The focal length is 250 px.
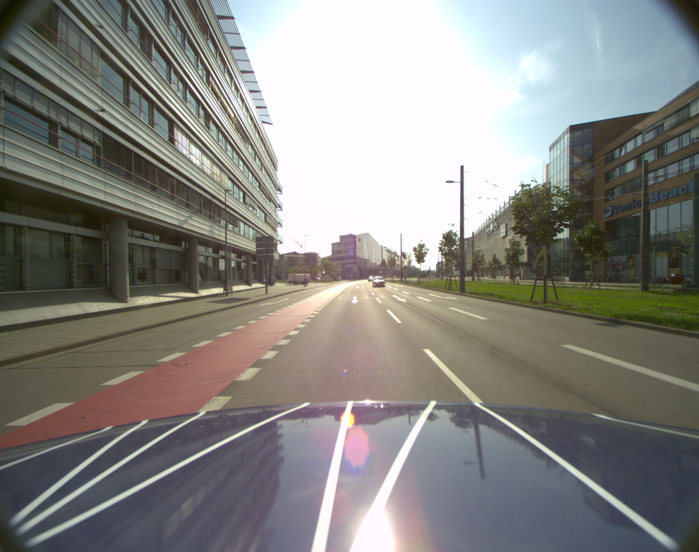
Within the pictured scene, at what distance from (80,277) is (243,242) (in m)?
15.1

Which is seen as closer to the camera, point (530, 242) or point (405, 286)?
point (530, 242)

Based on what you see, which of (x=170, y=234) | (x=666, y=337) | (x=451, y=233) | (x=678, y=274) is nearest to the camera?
(x=666, y=337)

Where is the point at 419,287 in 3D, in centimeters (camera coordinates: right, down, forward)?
(793, 97, 2822)

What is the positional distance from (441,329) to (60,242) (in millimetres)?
14419

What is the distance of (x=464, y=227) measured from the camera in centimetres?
1837

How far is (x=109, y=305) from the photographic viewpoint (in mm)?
10466

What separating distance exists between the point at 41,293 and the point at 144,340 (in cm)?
521

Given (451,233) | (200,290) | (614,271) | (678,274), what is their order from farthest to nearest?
1. (614,271)
2. (678,274)
3. (451,233)
4. (200,290)

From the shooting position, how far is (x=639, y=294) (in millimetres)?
17133

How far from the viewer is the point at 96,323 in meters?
9.06

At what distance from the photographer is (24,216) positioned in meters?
8.26

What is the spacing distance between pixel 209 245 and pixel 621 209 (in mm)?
58329

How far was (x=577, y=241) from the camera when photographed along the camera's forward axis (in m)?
22.2

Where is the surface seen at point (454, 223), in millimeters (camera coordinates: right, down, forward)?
(9334, -4927, 22089)

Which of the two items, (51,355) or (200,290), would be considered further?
(200,290)

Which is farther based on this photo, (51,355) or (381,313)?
(381,313)

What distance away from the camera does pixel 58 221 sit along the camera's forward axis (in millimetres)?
9282

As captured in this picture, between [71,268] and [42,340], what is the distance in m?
4.43

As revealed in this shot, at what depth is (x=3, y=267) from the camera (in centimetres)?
771

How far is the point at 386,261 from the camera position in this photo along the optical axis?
68261mm

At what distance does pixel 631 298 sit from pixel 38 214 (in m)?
29.2

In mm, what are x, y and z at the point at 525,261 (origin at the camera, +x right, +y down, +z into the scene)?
(37032, -3733, 52111)
